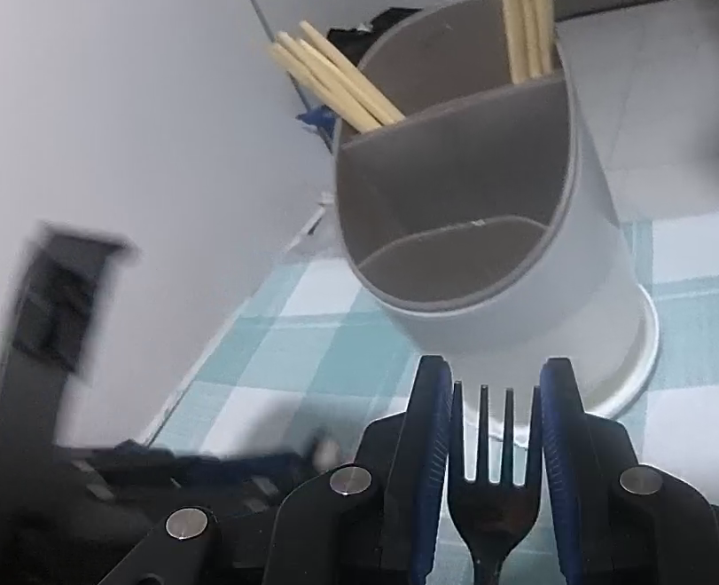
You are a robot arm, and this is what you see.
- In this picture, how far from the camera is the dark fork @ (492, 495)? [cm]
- The dark fork @ (492, 495) sits about 10.5 cm away.
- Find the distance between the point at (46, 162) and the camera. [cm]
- 77.2 cm or so.
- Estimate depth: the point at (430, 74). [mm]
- Approximately 217 mm.
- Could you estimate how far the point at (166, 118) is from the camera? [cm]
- It's 93.2 cm away.
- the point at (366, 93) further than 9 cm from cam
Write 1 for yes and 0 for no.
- 1
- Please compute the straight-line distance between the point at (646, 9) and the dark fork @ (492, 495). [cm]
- Approximately 195.3 cm.
